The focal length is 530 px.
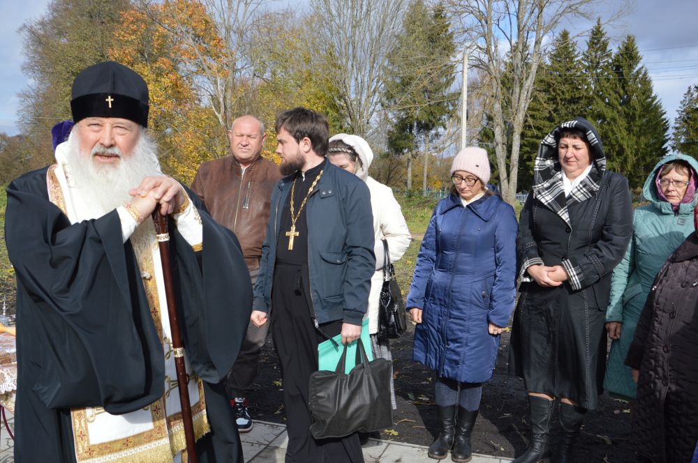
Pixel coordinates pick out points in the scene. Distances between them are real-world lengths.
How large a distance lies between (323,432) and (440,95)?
84.6 ft

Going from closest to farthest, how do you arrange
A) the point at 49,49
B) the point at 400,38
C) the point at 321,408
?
the point at 321,408 → the point at 400,38 → the point at 49,49

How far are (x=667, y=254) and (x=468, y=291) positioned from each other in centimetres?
119

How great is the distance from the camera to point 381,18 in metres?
19.3

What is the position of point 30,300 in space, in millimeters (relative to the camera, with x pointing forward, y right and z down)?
(1753, -1052, 229)

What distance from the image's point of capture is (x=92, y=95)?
1.92 metres

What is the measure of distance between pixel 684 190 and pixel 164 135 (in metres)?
19.8

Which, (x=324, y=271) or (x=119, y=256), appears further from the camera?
(x=324, y=271)

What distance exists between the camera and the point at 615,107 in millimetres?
40594

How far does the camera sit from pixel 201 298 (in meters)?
2.08

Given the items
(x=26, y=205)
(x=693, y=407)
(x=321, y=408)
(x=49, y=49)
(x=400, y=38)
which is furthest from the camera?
(x=49, y=49)

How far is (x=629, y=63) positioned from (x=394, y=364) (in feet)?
142

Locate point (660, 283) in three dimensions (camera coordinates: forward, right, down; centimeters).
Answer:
(265, 155, 26)

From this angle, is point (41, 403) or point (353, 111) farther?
point (353, 111)

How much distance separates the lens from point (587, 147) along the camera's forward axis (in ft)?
10.9

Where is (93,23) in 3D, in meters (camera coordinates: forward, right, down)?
(26.41, -12.68, -10.36)

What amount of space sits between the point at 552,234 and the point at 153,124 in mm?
18620

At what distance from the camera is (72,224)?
1.86 meters

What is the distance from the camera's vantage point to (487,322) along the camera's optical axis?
3455mm

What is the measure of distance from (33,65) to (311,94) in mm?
17181

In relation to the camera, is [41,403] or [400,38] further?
[400,38]

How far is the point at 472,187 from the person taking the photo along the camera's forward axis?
3.54 metres

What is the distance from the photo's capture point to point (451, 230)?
3.53 metres
